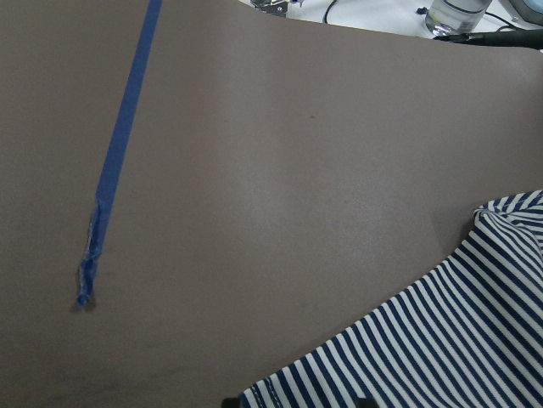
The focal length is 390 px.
Q1. Is point x=272, y=370 farther from the camera than point x=454, y=97? (Y/N)
A1. N

Q2. Which is farther from the spot the photo was taken from, point x=218, y=138 or point x=502, y=112?
A2. The farther one is point x=502, y=112.

Q3. Point x=218, y=138 from point x=446, y=122, distance?
A3. Looks like 6.8 inches.

Q4. what is distance of point x=446, y=122 to the camera
A4. About 11.6 inches from the camera.

Q5. Estimate the distance from the camera to point x=69, y=111.
A5. Point x=69, y=111 sits about 9.5 inches away.

Q6. I want to know how far point x=355, y=345 is from the camera.
A6. About 7.5 inches from the camera.

Q7. dist point x=454, y=97 to point x=355, y=345?
A7. Estimated: 8.8 inches.

Q8. how far is it point x=69, y=111 to point x=502, y=112
A8. Just about 12.5 inches.

